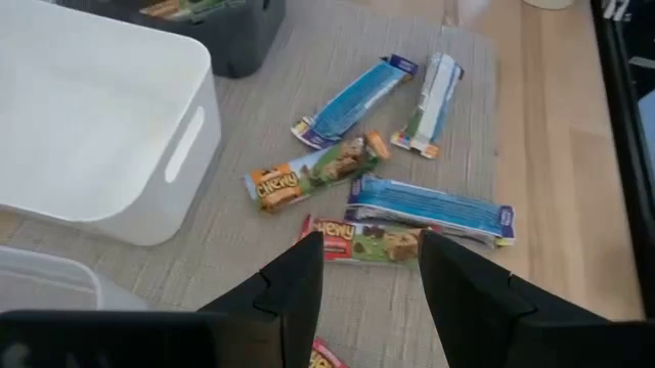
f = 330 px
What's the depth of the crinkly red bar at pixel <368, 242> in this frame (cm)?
23.4 centimetres
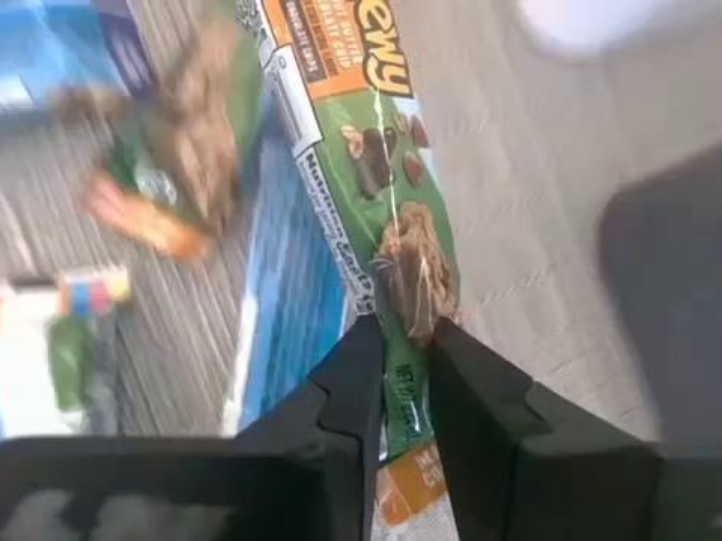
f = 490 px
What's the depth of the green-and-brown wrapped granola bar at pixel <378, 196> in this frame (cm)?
10.6 centimetres
